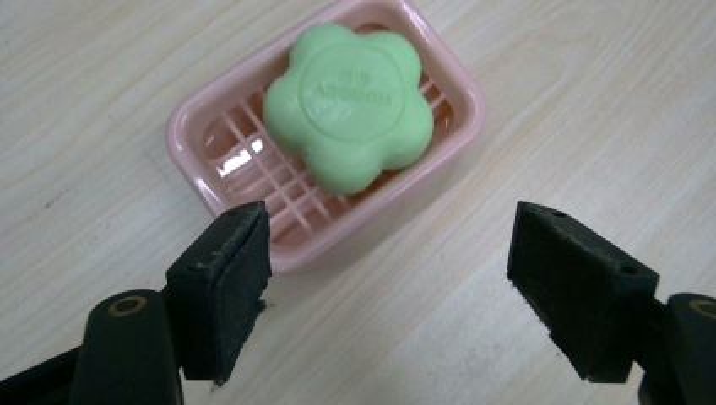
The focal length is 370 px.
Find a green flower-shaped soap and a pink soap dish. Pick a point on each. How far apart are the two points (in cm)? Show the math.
Green flower-shaped soap: at (347, 108), depth ≈ 13.4 cm
Pink soap dish: at (240, 172), depth ≈ 16.7 cm
Difference in the image plane ≈ 5.4 cm
Depth difference = 16.7 − 13.4 = 3.3 cm
Total distance = √(difference in the image plane² + depth difference²) = √(5.4² + 3.3²) = 6.3 cm
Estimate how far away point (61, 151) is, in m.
0.172
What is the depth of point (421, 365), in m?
0.171
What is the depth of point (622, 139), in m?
0.196
